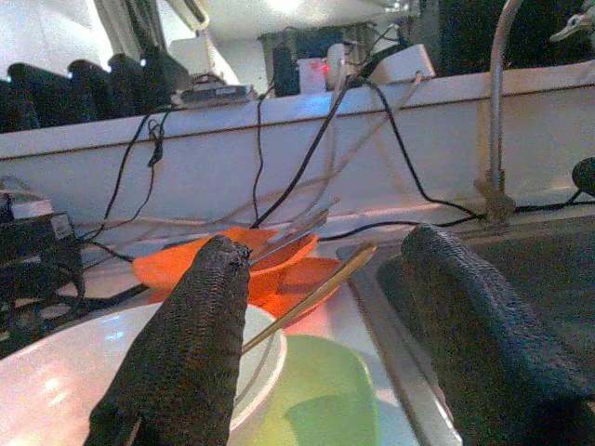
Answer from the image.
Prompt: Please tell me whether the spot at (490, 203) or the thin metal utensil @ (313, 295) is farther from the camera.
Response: The spot at (490, 203).

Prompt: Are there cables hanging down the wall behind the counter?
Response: Yes, several cables hang down the wall.

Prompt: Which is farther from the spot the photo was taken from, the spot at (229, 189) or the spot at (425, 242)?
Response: The spot at (229, 189).

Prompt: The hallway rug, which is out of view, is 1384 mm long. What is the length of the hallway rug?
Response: The hallway rug is 1384 mm long.

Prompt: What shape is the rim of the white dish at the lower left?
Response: The white dish has a rounded, curved rim.

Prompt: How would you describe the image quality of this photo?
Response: Grainy and somewhat soft

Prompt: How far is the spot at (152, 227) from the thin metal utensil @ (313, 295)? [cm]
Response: 47.7 cm.

